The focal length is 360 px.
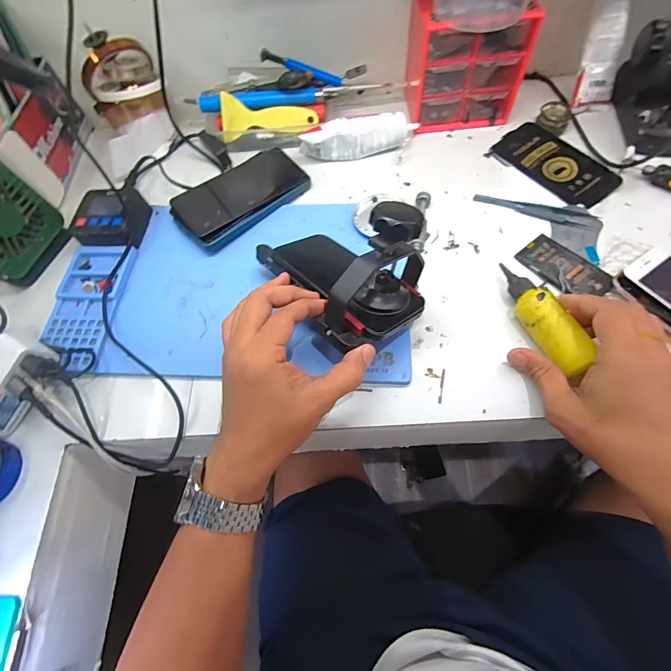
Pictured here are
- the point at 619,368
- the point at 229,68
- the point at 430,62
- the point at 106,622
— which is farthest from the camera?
the point at 229,68

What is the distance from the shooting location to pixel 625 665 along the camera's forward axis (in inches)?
13.05

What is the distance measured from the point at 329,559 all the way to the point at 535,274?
1.290 ft

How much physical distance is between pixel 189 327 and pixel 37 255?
0.730ft

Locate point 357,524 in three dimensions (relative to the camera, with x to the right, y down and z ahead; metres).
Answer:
(0.028, 0.236, 0.443)

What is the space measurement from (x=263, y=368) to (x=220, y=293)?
0.169 metres

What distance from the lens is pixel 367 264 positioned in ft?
0.889

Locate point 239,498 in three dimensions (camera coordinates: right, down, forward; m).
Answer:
(-0.070, 0.119, 0.259)

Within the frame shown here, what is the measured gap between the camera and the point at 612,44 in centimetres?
42.2

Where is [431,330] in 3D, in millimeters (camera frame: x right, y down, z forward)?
(94, -5, 351)

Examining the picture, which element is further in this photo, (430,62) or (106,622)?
(430,62)

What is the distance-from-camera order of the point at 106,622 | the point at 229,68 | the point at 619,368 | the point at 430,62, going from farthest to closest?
the point at 229,68, the point at 430,62, the point at 106,622, the point at 619,368

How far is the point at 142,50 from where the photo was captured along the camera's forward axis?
45.0 centimetres

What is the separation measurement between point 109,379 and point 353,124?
40.2 cm

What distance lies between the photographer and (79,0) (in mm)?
403

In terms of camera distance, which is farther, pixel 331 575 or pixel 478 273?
pixel 331 575

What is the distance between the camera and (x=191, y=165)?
0.496m

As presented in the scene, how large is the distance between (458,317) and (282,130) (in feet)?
1.119

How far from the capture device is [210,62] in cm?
48.4

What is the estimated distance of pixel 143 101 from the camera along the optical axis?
462mm

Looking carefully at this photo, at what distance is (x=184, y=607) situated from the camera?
0.248 metres

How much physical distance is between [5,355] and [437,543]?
21.59 inches

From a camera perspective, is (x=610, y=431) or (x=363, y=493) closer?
(x=610, y=431)
